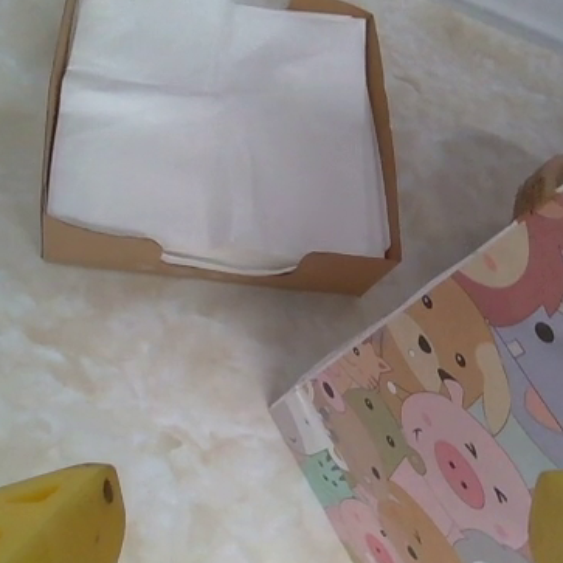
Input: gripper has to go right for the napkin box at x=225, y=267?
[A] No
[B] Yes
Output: A
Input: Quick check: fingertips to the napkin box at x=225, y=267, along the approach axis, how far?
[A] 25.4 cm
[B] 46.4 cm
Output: A
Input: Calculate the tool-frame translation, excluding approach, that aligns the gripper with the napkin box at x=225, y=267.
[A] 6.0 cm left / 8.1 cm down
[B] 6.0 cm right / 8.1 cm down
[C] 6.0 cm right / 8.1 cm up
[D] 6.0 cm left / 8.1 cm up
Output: A
